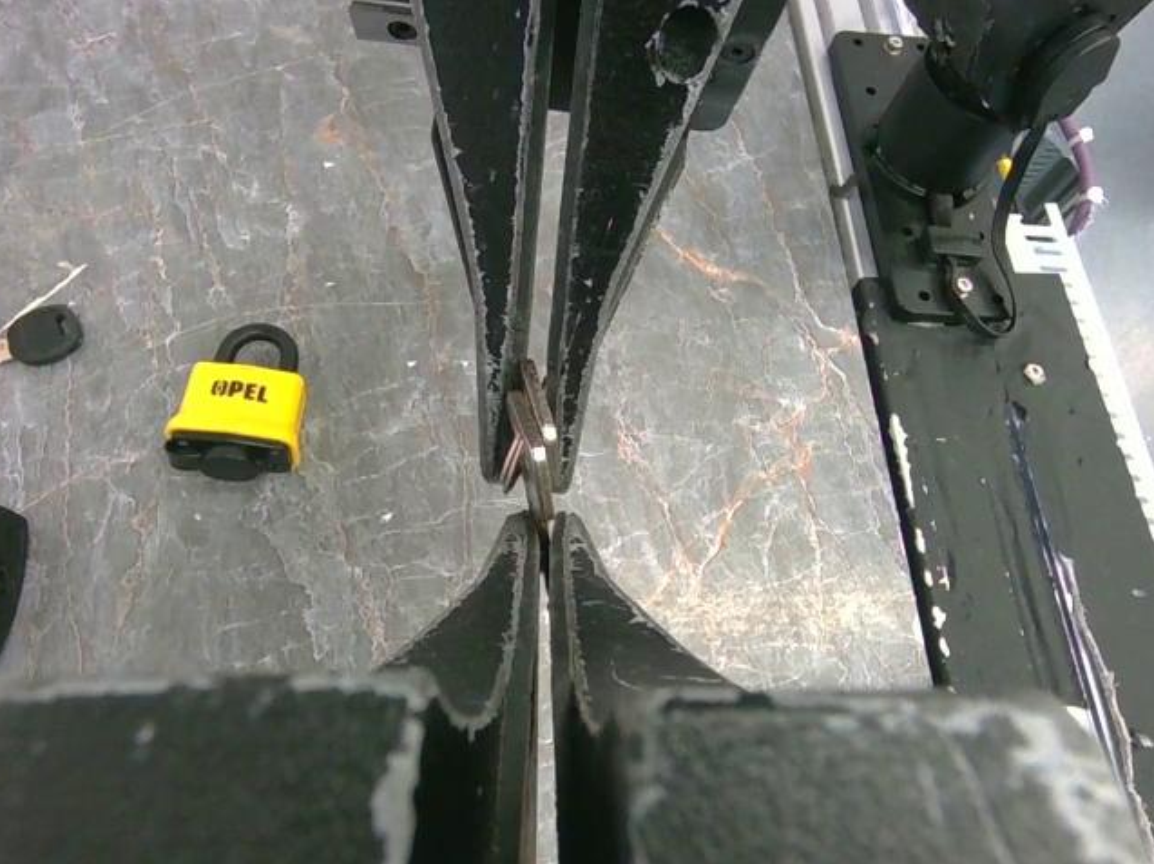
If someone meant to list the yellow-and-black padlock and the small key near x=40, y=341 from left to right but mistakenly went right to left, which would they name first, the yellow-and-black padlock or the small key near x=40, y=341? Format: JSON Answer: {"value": "the yellow-and-black padlock"}
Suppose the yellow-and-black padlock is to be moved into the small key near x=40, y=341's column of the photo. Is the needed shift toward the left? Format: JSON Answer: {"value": "yes"}
